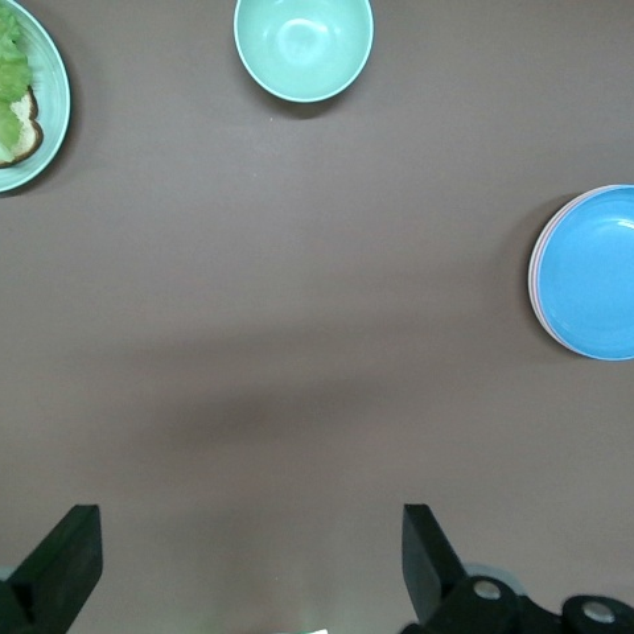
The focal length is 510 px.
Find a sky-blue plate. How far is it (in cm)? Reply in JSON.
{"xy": [617, 267], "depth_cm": 59.8}
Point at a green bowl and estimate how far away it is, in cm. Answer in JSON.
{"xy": [303, 49], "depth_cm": 53.3}
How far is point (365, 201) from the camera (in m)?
0.574
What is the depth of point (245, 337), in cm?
59.7
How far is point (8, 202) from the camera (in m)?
0.555
